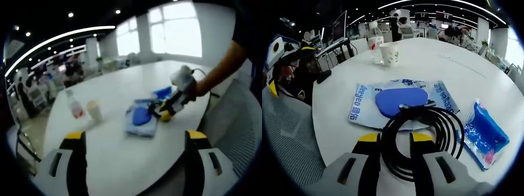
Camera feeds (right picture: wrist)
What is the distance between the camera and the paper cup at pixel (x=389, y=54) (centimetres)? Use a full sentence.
From the lens, the paper cup at pixel (x=389, y=54) is about 26.6 cm away.
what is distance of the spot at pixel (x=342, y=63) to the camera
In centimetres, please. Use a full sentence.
Looking through the camera, the spot at pixel (x=342, y=63) is about 44.7 cm away.
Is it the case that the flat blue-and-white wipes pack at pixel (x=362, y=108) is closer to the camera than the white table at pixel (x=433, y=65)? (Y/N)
Y
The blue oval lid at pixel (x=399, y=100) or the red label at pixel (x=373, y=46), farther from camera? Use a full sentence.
Comparing how far the blue oval lid at pixel (x=399, y=100) and the red label at pixel (x=373, y=46) are from the camera, the farther is the red label.
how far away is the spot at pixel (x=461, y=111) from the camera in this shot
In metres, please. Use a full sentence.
Looking through the camera, the spot at pixel (x=461, y=111) is about 0.143 m away.
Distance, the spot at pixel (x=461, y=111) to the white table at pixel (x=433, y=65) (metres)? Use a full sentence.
A straight line from the spot at pixel (x=461, y=111) to the white table at pixel (x=433, y=65) would be 0.210 m long.
